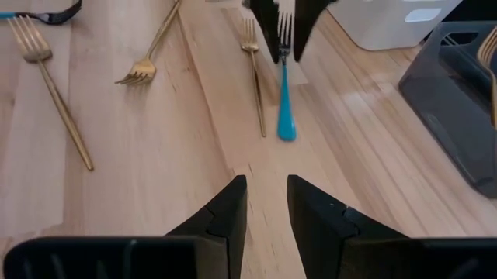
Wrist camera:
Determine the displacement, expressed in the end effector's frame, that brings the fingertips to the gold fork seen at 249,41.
0.8 centimetres to the left, then 6.2 centimetres up, then 28.1 centimetres forward

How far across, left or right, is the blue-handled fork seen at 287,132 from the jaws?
3.2 centimetres to the right

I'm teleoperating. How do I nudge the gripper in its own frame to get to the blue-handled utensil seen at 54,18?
25.1 centimetres to the left, then 8.8 centimetres up, then 24.9 centimetres forward

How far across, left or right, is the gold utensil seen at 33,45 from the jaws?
25.0 centimetres to the left

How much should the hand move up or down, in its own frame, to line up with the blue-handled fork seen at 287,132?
3.1 centimetres down

